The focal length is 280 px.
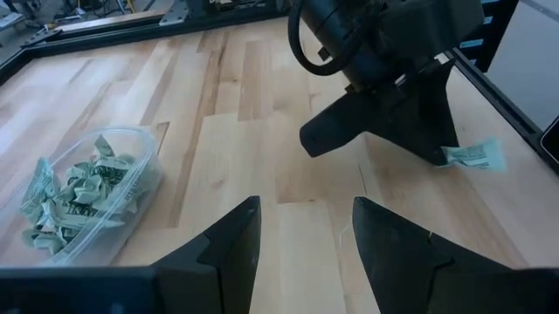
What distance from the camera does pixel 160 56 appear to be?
489 mm

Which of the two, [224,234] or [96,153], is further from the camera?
[96,153]

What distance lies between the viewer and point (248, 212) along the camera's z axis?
90 millimetres

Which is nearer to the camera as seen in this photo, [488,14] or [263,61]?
[263,61]

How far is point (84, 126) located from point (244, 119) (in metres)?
0.224

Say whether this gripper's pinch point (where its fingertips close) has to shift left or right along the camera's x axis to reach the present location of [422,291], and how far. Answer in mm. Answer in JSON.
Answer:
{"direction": "right", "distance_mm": 21}

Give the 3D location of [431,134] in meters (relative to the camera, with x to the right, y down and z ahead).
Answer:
(0.132, -0.022, 0.247)

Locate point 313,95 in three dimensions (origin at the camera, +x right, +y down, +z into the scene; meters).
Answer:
(0.038, -0.079, 0.348)

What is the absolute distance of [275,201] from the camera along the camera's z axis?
250 mm

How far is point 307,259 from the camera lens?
21.0 cm

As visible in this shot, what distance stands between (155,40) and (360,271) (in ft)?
1.798

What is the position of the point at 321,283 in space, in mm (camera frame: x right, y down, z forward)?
(28, 86, 197)

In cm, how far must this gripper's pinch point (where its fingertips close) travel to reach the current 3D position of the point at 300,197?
14.0

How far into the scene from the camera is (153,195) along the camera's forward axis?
0.897 ft

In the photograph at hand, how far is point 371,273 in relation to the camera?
0.089m

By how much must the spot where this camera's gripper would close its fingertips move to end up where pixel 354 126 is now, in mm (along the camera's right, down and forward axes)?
(41, -42, 92)

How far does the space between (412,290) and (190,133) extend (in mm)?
305

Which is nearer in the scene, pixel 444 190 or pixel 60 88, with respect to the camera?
pixel 444 190

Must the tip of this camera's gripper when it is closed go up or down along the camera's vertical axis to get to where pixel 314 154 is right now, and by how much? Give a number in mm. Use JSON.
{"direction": "up", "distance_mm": 23}

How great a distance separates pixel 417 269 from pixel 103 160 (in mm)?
266

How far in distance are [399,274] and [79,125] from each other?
43.8 cm

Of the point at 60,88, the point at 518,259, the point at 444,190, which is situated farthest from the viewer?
the point at 60,88

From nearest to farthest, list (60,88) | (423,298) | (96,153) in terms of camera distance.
(423,298) < (96,153) < (60,88)

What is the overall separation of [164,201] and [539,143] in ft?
1.121

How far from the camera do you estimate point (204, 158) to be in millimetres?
300

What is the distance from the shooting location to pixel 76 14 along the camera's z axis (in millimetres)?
2720

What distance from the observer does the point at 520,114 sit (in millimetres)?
275
